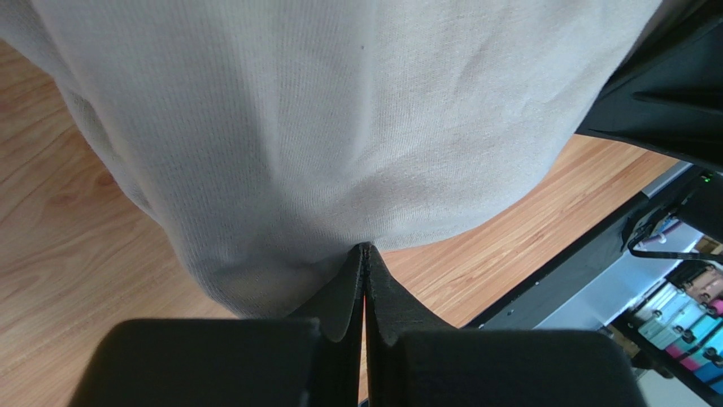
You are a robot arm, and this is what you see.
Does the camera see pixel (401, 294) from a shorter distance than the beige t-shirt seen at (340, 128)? Yes.
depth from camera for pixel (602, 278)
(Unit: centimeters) 48.8 cm.
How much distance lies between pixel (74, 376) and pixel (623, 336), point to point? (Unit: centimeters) 461.8 cm.
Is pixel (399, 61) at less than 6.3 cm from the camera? No.
